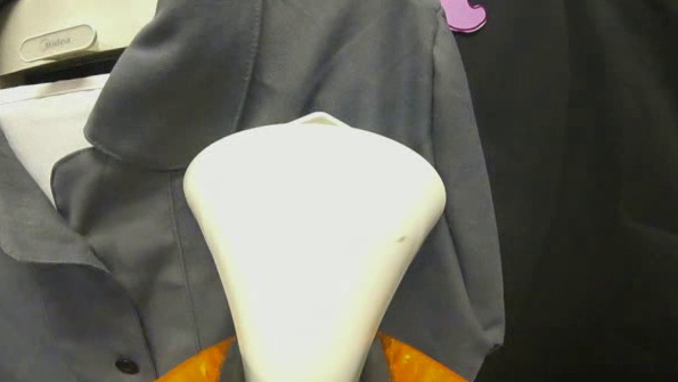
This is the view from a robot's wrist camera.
- the spot at pixel 581,240 distance to camera: 0.880 metres
- the spot at pixel 392,17 distance from lens: 0.164 metres
- the spot at pixel 94,55 z-depth: 0.149 metres
- depth at the spot at pixel 542,186: 0.876 metres
- proximity winner the spot at pixel 382,33 vs the spot at pixel 117,73: the spot at pixel 117,73
- the spot at pixel 80,162 distance to camera: 0.148 metres
